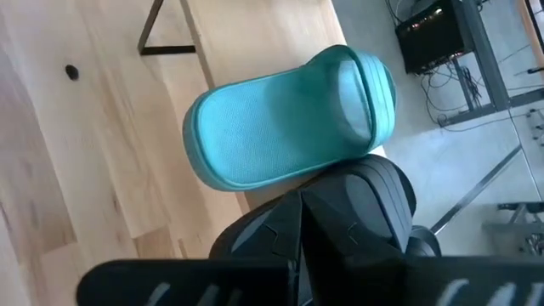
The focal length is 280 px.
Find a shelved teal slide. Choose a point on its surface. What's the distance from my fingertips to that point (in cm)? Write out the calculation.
Where the fingertips would meet: pixel (303, 200), depth ~ 10.9 cm
Shelved teal slide: pixel (274, 126), depth ~ 21.7 cm
Forward = object depth - fingertip depth = 21.7 - 10.9 = 10.8 cm
Right of the fingertips ~ -1.2 cm
Down from the fingertips ~ -4.1 cm
Distance = sqrt(forward**2 + right**2 + down**2) = sqrt(10.8**2 + (-1.2)**2 + (-4.1)**2) = 11.6 cm
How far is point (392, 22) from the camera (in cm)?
264.5
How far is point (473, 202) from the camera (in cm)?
289.8
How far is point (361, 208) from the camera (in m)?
0.217
